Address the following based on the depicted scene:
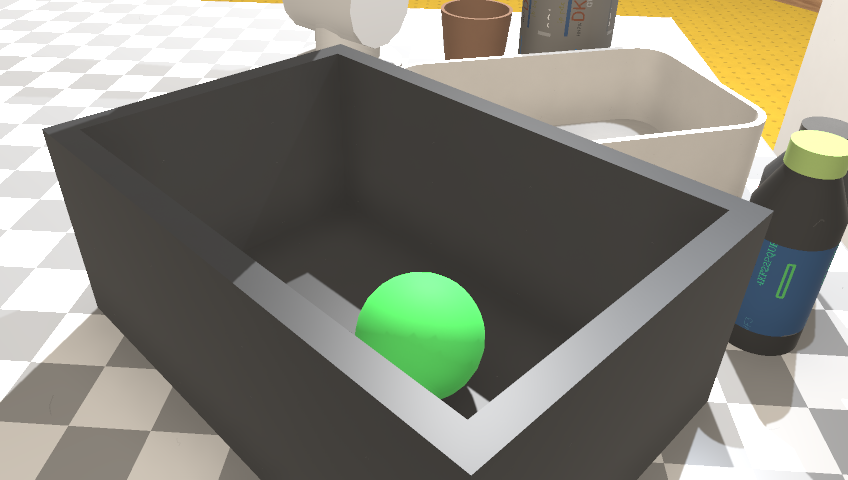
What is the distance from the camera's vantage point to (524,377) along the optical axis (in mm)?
223

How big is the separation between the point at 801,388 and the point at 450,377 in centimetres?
20.1

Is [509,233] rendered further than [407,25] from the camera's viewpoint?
No

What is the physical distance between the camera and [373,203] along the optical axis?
1.662ft

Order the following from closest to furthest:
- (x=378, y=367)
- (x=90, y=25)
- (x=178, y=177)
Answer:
(x=378, y=367)
(x=178, y=177)
(x=90, y=25)

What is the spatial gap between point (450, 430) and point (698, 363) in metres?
0.171

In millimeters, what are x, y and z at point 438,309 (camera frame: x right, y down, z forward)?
(7, 33, 335)

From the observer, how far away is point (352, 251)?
0.482m

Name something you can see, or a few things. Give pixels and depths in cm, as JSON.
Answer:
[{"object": "bottle", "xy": [794, 242], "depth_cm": 36.5}]

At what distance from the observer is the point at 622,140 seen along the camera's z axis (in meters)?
0.476

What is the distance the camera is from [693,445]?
13.89 inches

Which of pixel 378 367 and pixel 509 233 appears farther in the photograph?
pixel 509 233

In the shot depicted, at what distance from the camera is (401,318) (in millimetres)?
333

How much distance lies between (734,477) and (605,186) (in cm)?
15.3

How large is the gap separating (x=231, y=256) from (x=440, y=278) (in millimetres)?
116

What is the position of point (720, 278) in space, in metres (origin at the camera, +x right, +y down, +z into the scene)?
(0.124, 0.016, 0.293)

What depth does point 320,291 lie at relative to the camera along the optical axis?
44.5cm

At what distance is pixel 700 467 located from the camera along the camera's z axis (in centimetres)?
34.2
